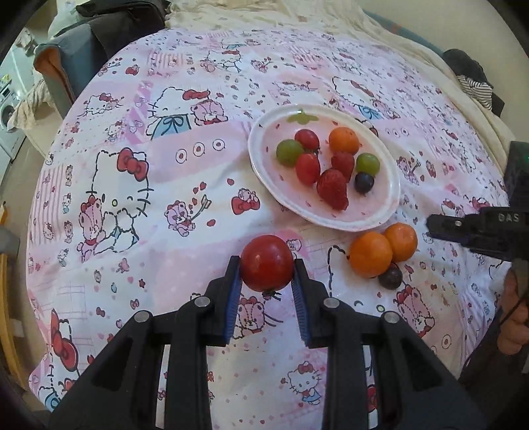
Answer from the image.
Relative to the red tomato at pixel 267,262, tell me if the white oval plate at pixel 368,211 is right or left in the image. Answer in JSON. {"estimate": "right"}
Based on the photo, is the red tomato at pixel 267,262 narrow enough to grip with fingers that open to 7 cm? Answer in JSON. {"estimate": true}
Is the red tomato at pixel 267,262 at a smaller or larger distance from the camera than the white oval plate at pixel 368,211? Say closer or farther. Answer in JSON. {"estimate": "closer"}
